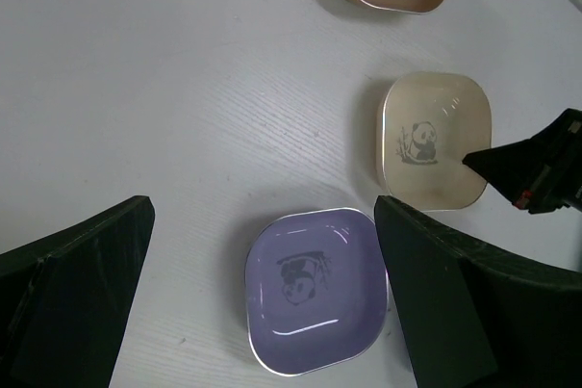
Is the strip of image to the left of the cream panda plate @ (435, 117) wider than the strip to its right?
yes
If this photo were mirrored left to right, would the cream panda plate @ (435, 117) end up on the right half?
no
